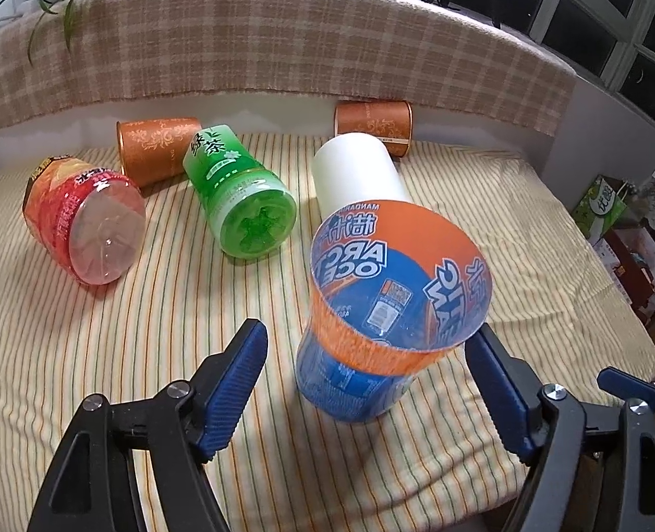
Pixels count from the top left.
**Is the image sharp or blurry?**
The image is mostly sharp, with the objects and cloth pattern clearly visible.

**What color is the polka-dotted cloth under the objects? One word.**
Striped

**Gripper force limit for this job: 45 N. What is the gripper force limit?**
45 N

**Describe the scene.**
Two black gripper fingers with blue pads reach over a striped cloth, on either side of a blue and orange printed cup. Behind it are a white cylindrical object, green and red bottle-like containers, and two brown paper cups. A plaid-covered ledge runs along the back, with dark windows at the upper right.

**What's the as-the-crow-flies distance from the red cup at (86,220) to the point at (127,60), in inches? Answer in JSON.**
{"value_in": 8}

